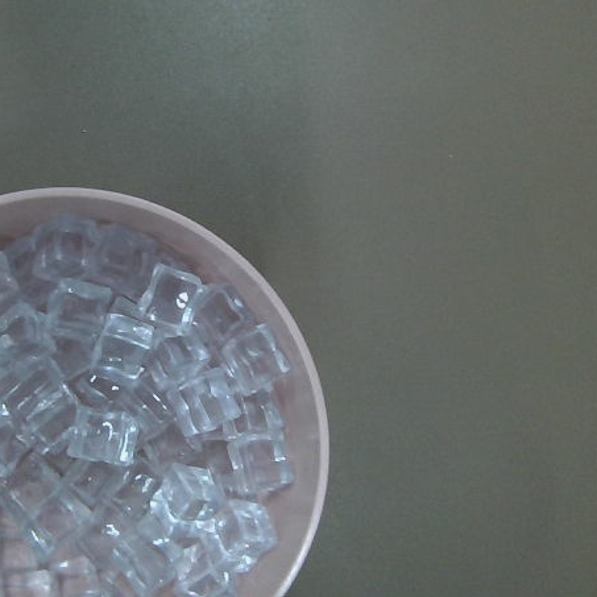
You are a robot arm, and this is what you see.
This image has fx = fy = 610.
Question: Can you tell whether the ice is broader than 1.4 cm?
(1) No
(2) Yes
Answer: 2

